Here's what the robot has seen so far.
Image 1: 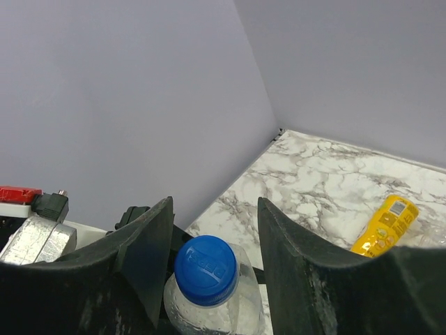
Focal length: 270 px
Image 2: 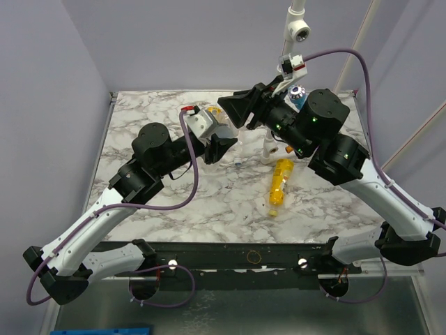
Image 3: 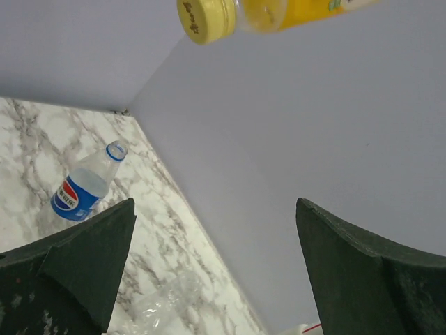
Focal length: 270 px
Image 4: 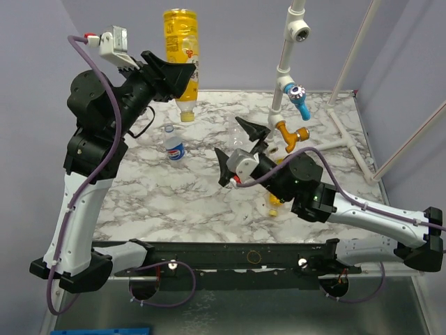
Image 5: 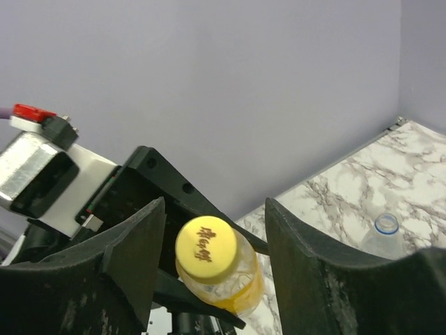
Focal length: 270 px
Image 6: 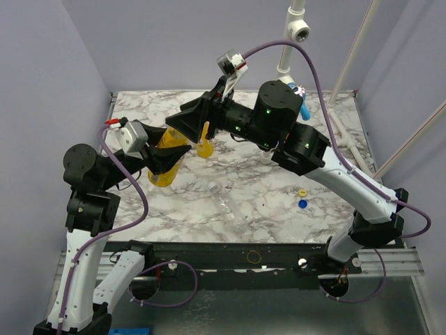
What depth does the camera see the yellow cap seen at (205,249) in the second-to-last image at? The distance between the camera and the yellow cap seen at (205,249) in the second-to-last image comes out to 12.3 centimetres.
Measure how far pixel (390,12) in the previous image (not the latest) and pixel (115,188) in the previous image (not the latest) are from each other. Between pixel (390,12) in the previous image (not the latest) and pixel (115,188) in the previous image (not the latest), the distance is 75.1 centimetres.
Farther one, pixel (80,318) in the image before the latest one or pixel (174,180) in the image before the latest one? Of the pair pixel (80,318) in the image before the latest one and pixel (174,180) in the image before the latest one, the one farther out is pixel (174,180) in the image before the latest one.
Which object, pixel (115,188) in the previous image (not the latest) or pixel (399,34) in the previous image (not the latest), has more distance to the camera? Between pixel (115,188) in the previous image (not the latest) and pixel (399,34) in the previous image (not the latest), the object deeper in the scene is pixel (399,34) in the previous image (not the latest).
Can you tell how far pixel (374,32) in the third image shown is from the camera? From the lens, pixel (374,32) in the third image shown is about 58.5 centimetres away.
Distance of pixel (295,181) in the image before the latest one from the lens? The picture puts pixel (295,181) in the image before the latest one at a depth of 82.7 centimetres.
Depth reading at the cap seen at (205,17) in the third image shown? The cap seen at (205,17) in the third image shown sits 13.5 centimetres from the camera.
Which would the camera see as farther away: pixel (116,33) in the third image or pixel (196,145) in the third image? Of pixel (116,33) in the third image and pixel (196,145) in the third image, the one with the larger depth is pixel (196,145) in the third image.
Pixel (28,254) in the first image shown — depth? The distance between the camera and pixel (28,254) in the first image shown comes out to 12.6 centimetres.
